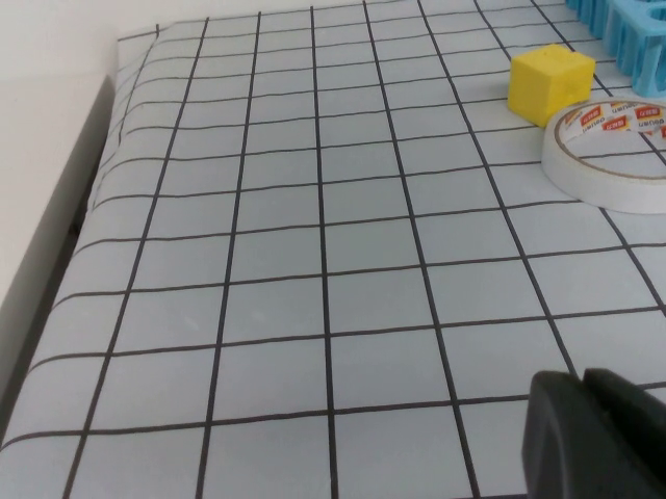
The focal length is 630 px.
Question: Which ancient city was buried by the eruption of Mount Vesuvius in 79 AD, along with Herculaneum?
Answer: Pompeii

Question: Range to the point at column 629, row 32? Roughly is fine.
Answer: Measured from the camera, the point at column 629, row 32 is 429 mm away.

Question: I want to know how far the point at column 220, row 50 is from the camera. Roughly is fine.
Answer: The point at column 220, row 50 lies at roughly 555 mm from the camera.

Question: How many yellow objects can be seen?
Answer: There is one yellow object.

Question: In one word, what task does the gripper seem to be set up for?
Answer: Manipulation

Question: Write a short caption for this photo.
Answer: Objects on a white grid-patterned surface

